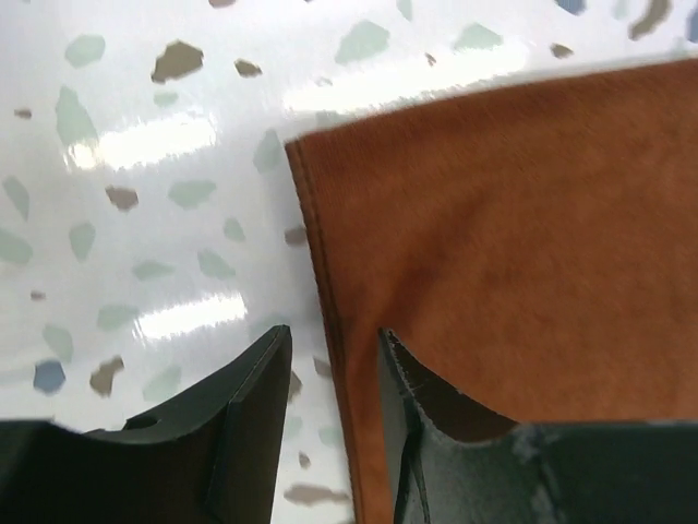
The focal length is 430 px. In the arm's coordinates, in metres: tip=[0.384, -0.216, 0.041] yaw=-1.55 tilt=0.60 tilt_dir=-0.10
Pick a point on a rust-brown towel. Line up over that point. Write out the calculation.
Rust-brown towel: at (513, 226)
Where the gripper would land: (330, 320)
Offset right in the picture ~ 0.074 m
Offset up in the picture ~ 0.034 m
Picture right, in the arm's axes = (cos(yaw), sin(yaw)) = (cos(-1.55), sin(-1.55)) = (0.021, -1.000)
Picture up, in the arm's axes = (-sin(yaw), cos(yaw)) = (1.000, 0.021)
Move = offset right * picture right + offset up * picture up = 0.074 * (0.021, -1.000) + 0.034 * (1.000, 0.021) = (0.036, -0.073) m
Target = tip + move = (0.384, -0.216) + (0.036, -0.073) = (0.420, -0.289) m
Distance to move = sqrt(0.036**2 + (-0.073)**2) = 0.081 m
Lined up before the move (within 0.02 m)? 0.081 >= 0.02, so no
